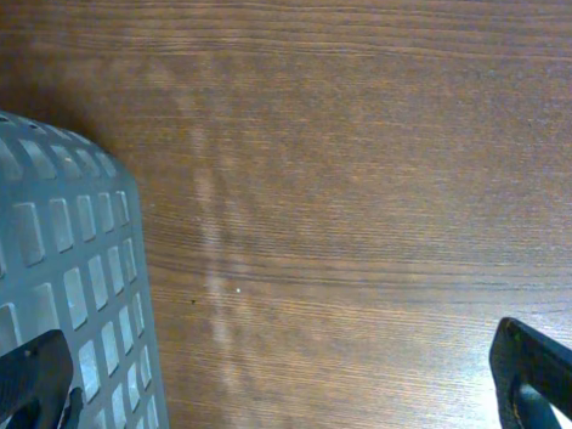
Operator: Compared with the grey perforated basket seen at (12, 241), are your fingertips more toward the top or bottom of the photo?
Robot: bottom
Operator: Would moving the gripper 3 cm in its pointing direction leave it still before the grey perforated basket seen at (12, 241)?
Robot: yes
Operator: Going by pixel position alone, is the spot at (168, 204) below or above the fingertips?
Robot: above
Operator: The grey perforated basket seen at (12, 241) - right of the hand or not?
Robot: no
